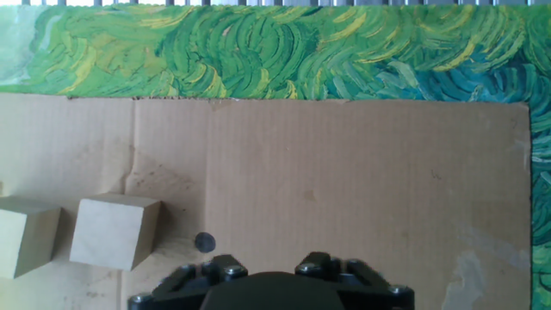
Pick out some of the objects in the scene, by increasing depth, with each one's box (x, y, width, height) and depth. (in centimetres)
white wooden cube: [70, 194, 90, 77], 35.9 cm
white wooden cube: [0, 197, 60, 82], 36.5 cm
black round disc: [195, 232, 21, 21], 41.9 cm
brown cardboard sheet: [0, 94, 530, 216], 42.3 cm

